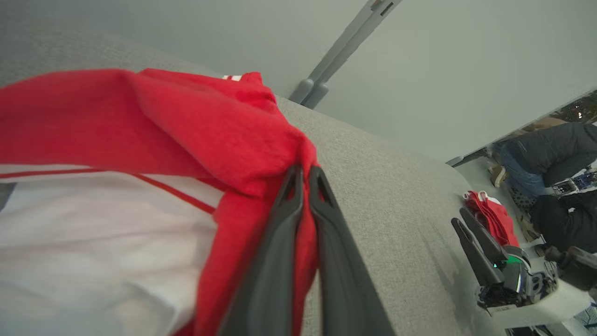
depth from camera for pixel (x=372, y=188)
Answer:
28.5 cm
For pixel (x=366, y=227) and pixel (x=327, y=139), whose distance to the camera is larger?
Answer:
Pixel (x=327, y=139)
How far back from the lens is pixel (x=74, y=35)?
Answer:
16.4 cm
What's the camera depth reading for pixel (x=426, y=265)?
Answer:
27.0 cm
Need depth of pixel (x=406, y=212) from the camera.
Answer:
30.5 cm
